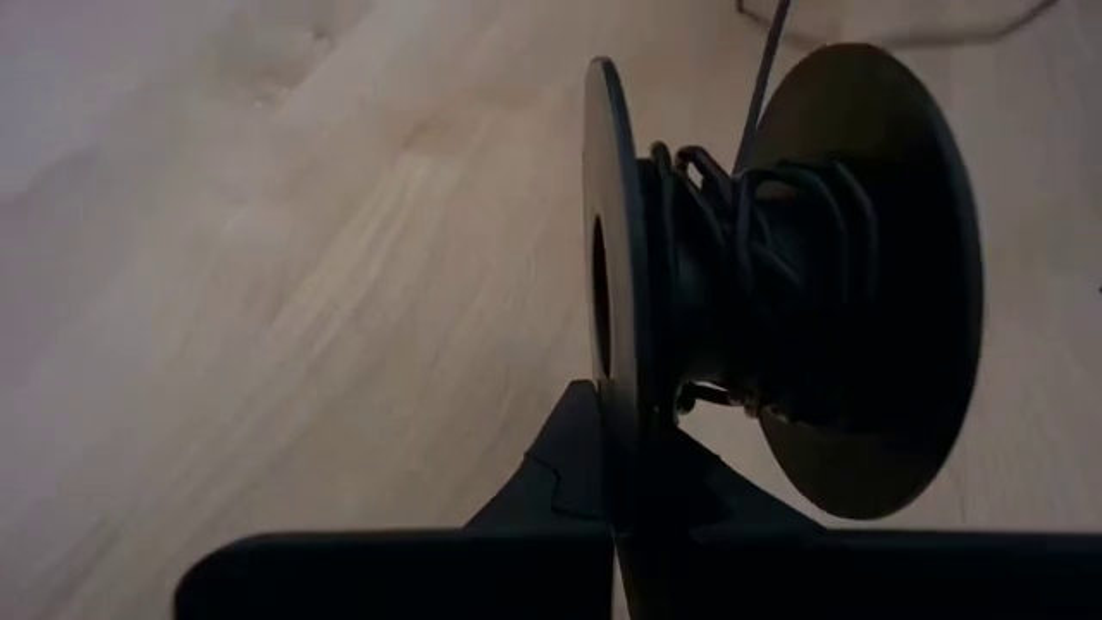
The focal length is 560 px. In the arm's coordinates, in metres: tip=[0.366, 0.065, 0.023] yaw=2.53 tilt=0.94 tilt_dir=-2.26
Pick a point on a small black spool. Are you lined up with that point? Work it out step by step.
Small black spool: pixel (784, 274)
Where the gripper would land if lowered vertically: (606, 412)
Offset right in the picture ~ 0.017 m
Offset up in the picture ~ 0.002 m
Picture right, in the arm's axes = (cos(yaw), sin(yaw)) = (cos(2.53), sin(2.53)) = (-0.819, 0.574)
Picture up, in the arm's axes = (-sin(yaw), cos(yaw)) = (-0.574, -0.819)
Move = offset right * picture right + offset up * picture up = 0.017 * (-0.819, 0.574) + 0.002 * (-0.574, -0.819) = (-0.015, 0.008) m
Goal = tip + move = (0.366, 0.065) + (-0.015, 0.008) = (0.351, 0.073) m
Length of the move = sqrt((-0.015)**2 + 0.008**2) = 0.017 m
Lined up (within 0.02 m)? 0.017 < 0.02, so yes
